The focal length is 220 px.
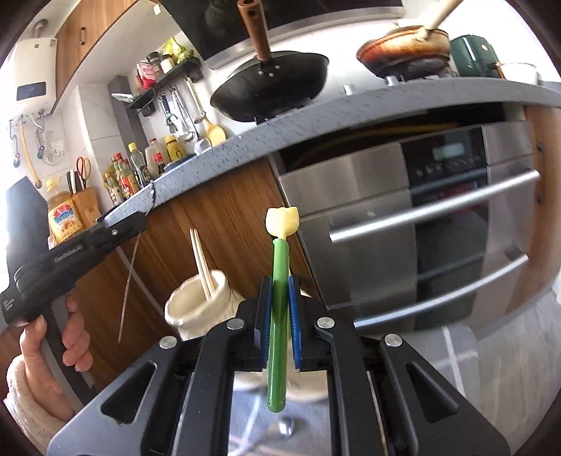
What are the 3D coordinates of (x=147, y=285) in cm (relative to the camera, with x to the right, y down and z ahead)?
(-36.9, 15.8, 51.9)

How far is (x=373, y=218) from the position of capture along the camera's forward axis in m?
0.332

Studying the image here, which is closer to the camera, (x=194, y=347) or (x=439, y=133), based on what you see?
(x=194, y=347)

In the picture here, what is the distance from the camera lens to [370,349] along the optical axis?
6.6 cm

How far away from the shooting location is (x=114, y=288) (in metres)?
0.430

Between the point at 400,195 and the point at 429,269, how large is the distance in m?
0.180

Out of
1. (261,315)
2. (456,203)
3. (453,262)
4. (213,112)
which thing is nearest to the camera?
(261,315)

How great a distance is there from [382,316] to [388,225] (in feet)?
0.693

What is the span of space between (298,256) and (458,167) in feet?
1.100

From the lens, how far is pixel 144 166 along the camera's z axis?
2.444ft

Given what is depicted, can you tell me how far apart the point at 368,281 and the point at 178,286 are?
43.6 cm

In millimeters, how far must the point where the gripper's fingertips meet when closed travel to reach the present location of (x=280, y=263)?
16

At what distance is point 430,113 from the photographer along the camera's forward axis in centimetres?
32.0

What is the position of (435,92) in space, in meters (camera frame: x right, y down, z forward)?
(0.227, -0.198, 0.199)

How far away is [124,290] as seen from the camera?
0.461m

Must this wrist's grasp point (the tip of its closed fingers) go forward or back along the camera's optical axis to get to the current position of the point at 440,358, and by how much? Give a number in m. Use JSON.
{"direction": "forward", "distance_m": 0.033}

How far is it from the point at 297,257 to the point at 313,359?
323 mm

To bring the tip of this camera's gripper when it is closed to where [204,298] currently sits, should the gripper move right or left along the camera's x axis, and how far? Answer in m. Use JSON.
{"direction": "left", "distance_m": 0.092}

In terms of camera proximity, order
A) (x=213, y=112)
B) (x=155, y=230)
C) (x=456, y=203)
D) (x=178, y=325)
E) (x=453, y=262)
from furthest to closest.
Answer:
(x=213, y=112), (x=155, y=230), (x=453, y=262), (x=456, y=203), (x=178, y=325)

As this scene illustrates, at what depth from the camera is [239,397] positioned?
0.226 metres

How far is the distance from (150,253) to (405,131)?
2.085ft

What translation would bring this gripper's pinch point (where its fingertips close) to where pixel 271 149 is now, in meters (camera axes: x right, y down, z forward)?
(-0.009, -0.148, 0.157)

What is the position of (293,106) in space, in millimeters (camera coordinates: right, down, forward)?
(42, -324, 501)

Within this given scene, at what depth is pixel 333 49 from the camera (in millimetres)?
620

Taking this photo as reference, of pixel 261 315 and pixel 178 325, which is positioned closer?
pixel 261 315

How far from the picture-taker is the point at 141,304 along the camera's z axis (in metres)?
0.498
